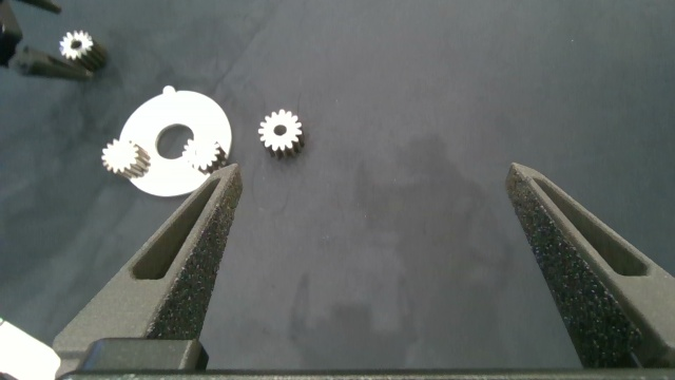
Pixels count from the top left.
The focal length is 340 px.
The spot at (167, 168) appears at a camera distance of 40.7 cm.
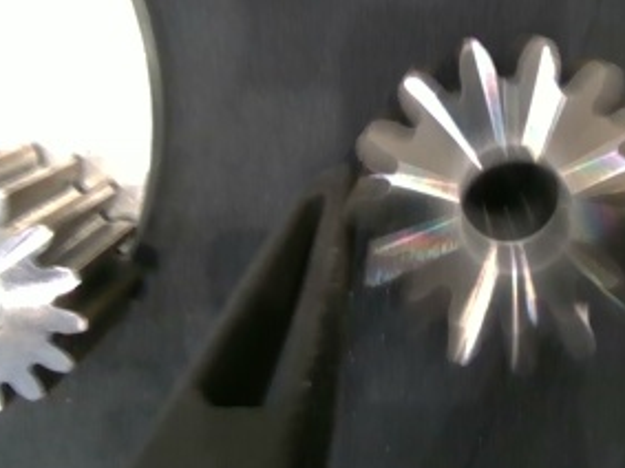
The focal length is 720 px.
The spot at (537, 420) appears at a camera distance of 15.5 cm.
